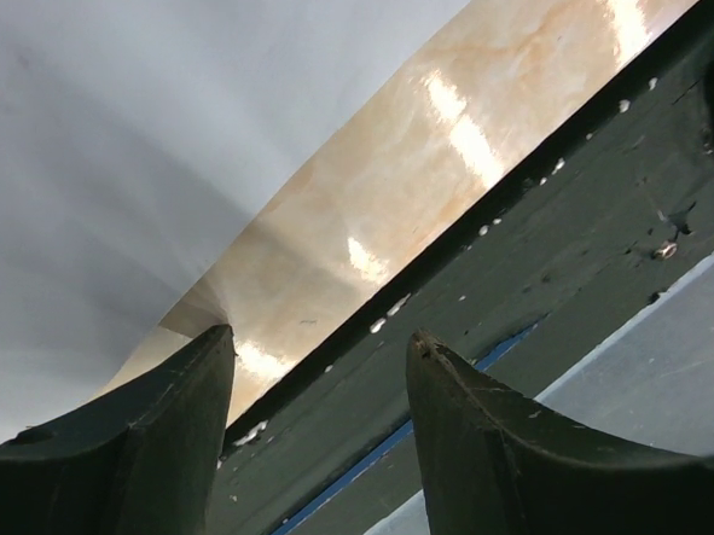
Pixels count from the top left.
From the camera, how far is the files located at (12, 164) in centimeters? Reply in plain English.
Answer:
In camera coordinates, the files located at (12, 164) has a depth of 9.6 cm.
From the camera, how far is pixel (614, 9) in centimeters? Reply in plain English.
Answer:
Measured from the camera, pixel (614, 9) is 14.2 cm away.
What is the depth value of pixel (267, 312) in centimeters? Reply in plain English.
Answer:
The camera is separated from pixel (267, 312) by 15.1 cm.
